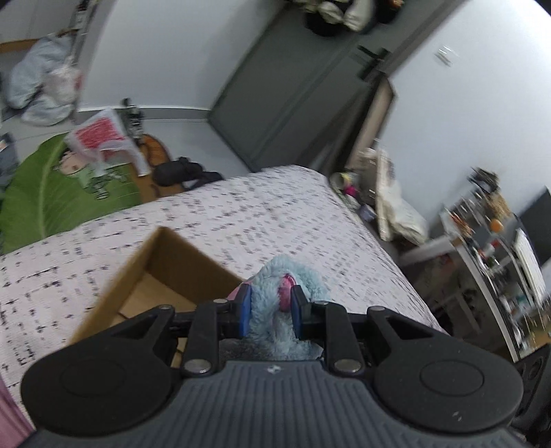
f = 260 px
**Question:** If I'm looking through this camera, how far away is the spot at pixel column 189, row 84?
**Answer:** 125.5 centimeters

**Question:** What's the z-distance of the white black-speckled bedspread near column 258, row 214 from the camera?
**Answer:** 50.3 centimeters

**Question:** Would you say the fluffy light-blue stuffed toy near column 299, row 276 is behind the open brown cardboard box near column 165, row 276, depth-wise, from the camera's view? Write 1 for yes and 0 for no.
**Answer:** 0

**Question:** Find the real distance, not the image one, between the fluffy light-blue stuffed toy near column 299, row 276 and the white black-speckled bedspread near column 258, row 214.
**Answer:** 35.4 centimeters

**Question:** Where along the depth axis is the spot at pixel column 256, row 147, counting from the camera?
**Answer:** 148.4 centimeters

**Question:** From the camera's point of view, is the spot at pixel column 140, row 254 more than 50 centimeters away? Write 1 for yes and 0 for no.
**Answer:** 0

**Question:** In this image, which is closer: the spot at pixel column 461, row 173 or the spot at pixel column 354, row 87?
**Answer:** The spot at pixel column 461, row 173

